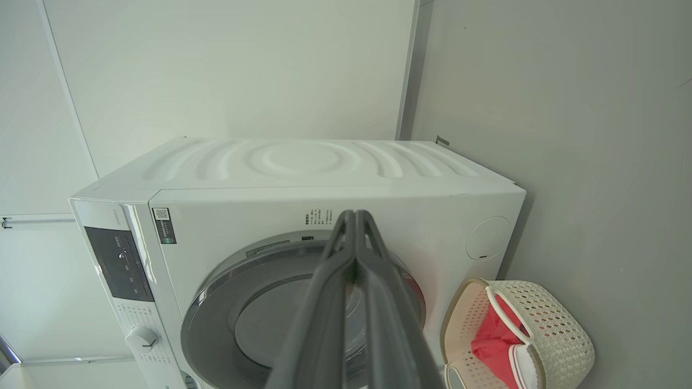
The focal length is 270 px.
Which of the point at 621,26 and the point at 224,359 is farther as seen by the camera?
the point at 224,359

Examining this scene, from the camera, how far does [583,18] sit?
0.433 metres

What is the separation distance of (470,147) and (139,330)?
0.946m

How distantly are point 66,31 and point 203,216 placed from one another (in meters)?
0.859

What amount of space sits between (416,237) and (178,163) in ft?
1.768

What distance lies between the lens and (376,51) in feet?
2.874

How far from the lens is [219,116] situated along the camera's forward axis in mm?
895

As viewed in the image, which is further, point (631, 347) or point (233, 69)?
point (233, 69)

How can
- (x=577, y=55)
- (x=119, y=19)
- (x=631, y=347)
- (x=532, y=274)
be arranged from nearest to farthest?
1. (x=631, y=347)
2. (x=577, y=55)
3. (x=532, y=274)
4. (x=119, y=19)

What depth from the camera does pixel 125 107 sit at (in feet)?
2.763

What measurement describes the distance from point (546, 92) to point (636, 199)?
0.274 meters

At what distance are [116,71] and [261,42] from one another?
0.461m

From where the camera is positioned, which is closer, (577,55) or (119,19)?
(577,55)

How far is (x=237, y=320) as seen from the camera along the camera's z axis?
0.514m

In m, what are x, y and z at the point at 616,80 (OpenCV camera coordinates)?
(0.427, -0.210, 0.391)

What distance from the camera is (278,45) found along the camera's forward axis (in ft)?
2.753

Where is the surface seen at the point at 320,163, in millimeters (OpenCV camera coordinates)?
(-57, -115, 607)

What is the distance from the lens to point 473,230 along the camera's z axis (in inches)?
19.54

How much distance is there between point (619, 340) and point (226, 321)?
65.0 cm

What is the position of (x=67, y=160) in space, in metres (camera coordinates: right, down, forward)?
(-0.938, -0.181, 0.853)

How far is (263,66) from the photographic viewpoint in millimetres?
856

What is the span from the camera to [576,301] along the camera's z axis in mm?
445

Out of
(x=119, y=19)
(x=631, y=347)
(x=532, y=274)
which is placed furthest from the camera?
(x=119, y=19)
